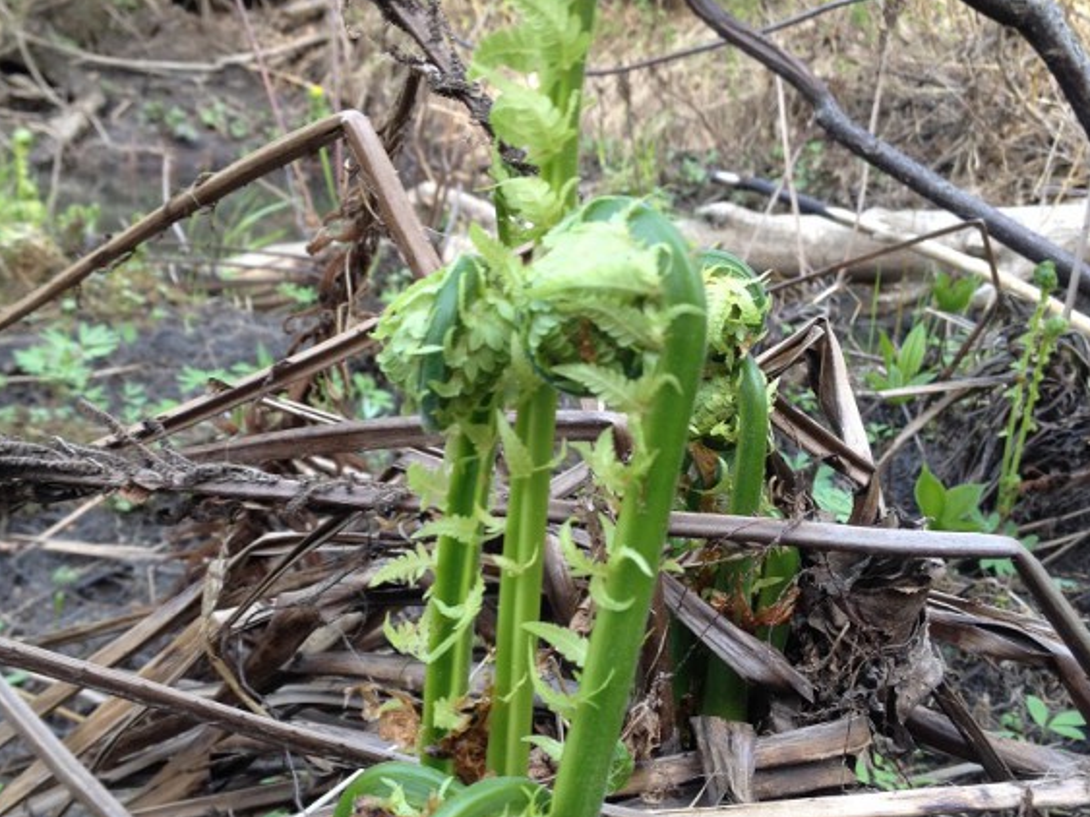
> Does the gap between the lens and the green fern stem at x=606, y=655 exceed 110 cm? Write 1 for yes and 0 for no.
0
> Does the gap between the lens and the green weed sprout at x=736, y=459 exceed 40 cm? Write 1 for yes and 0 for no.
1
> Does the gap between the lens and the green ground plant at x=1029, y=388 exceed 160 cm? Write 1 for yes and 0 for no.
0
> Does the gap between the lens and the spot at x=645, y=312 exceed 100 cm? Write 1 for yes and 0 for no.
0
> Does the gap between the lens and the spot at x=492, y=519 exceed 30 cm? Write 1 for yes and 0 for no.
1
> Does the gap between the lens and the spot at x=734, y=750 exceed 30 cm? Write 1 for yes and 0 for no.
1
